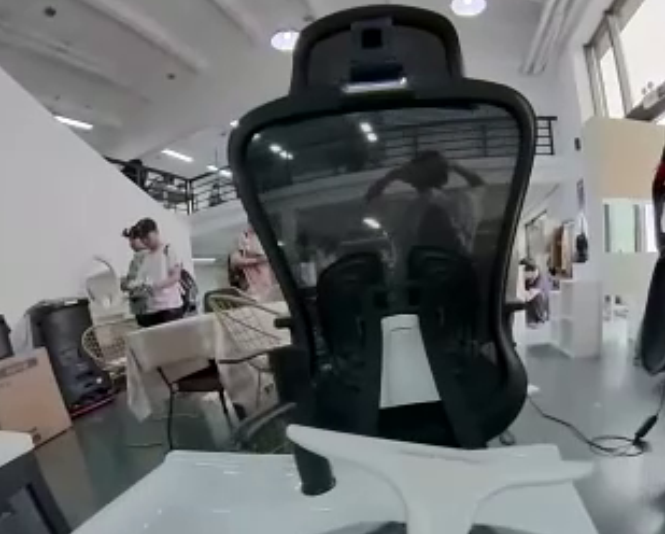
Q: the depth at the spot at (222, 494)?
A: 0.382 m.
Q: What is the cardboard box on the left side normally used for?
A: It is used for packing, storing or carrying things.
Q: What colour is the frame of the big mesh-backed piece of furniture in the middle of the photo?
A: Black
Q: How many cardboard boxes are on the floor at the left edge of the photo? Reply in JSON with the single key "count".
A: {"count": 1}
